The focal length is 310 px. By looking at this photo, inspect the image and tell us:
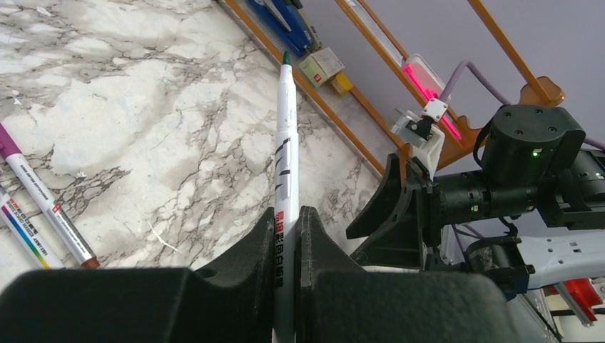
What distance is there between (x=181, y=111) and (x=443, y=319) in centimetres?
37.2

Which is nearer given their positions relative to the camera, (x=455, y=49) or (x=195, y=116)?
(x=195, y=116)

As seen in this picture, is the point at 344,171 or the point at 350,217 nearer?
the point at 350,217

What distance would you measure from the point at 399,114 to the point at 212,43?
309mm

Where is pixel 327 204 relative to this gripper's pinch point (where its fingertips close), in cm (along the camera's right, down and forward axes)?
(4.0, 2.5, 30.9)

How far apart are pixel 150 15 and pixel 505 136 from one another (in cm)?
44.1

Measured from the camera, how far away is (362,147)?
1.914 ft

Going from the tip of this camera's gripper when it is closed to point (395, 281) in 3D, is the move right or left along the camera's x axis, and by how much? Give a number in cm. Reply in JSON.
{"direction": "right", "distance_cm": 1.7}

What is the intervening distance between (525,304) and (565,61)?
0.630 metres

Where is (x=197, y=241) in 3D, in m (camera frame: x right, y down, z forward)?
(-0.101, 0.063, 0.291)

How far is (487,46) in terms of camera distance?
617 mm

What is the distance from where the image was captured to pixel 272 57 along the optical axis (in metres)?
0.566

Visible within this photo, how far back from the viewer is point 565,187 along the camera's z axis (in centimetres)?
30.7

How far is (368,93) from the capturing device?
724 mm

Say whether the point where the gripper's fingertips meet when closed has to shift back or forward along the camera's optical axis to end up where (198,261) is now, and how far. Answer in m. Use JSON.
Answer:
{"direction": "forward", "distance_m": 0.133}

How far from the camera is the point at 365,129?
67.0cm

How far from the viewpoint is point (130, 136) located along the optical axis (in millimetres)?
298

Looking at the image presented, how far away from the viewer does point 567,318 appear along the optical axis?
1.522 m

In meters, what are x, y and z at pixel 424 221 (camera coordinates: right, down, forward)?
(0.124, 0.049, 0.323)

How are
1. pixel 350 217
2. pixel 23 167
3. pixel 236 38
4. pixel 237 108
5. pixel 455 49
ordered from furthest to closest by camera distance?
pixel 455 49, pixel 236 38, pixel 350 217, pixel 237 108, pixel 23 167

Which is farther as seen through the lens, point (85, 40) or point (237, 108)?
point (237, 108)

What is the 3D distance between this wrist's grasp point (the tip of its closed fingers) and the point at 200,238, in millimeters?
177

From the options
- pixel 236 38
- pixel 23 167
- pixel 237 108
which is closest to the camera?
pixel 23 167

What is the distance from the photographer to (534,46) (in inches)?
23.09

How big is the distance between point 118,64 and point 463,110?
0.657m

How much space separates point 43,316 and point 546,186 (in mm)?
401

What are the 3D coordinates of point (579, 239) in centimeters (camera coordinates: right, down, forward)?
(38.8, 9.0, 43.3)
